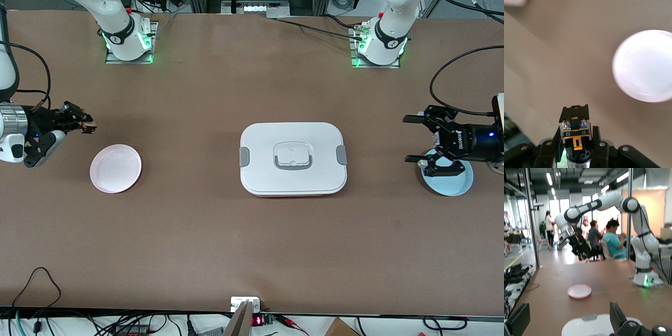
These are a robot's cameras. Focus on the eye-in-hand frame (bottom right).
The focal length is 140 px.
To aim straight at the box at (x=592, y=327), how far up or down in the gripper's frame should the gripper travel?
down by 25.3 cm

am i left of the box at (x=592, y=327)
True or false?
true

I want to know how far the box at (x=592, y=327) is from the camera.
51.9 cm

